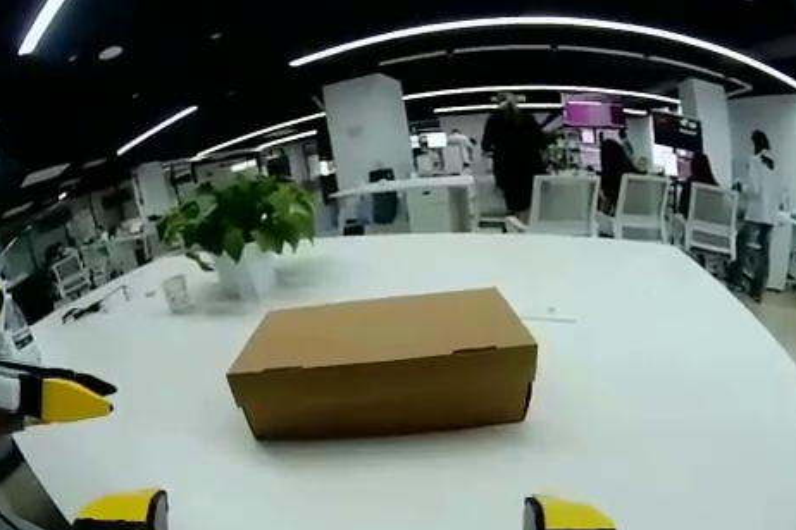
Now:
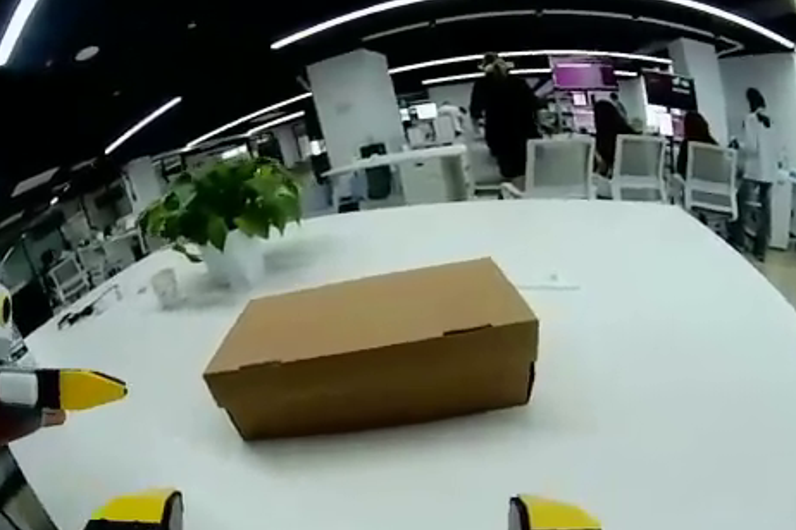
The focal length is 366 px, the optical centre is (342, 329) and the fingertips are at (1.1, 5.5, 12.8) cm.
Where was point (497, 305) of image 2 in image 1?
[501, 330]
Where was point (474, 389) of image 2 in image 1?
[476, 405]
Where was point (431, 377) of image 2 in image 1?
[438, 391]
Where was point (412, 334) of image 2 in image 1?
[423, 351]
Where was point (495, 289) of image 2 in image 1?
[499, 316]
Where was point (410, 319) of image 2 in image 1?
[421, 337]
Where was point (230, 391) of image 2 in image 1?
[250, 392]
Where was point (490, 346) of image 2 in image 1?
[493, 366]
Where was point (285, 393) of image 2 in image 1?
[301, 397]
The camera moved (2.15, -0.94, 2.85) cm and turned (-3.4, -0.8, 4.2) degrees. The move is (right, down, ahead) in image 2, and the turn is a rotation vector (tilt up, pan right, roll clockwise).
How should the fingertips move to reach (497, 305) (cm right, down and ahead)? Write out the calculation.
In image 1: (501, 330)
Lens distortion: too large to triangulate
Depth ≈ 29.3 cm
Right of the camera ≈ 13.3 cm
Down from the camera ≈ -2.1 cm
Offset = (right, down, depth) - fingertips = (13.3, -2.1, 29.3) - (1.1, 5.5, 12.8) = (12.2, -7.6, 16.5) cm
Is that point where the fingertips would close? no
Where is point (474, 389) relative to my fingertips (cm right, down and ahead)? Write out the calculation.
In image 1: (476, 405)
Lens distortion: small
With the camera's turn undone = (476, 405) rotated by (3.4, 0.8, -4.2) degrees = (485, 373)
Parallax in y = 373 - 389 = -16 px
Pixels from centre = 373 - 329 = 44 px
Depth = (focal length · move down - pixels from centre · move ahead) / parallax = (366 · (-0.94) - 44 · 2.85) / (-16) = (-344.04 - 125.4) / (-16) = -469.44 / (-16) = 29.3 cm
Right of the camera ≈ 11.2 cm
Down from the camera ≈ 5.1 cm
Offset = (right, down, depth) - fingertips = (11.2, 5.1, 29.3) - (1.1, 5.5, 12.8) = (10.1, -0.4, 16.5) cm
Is that point where the fingertips would close? no
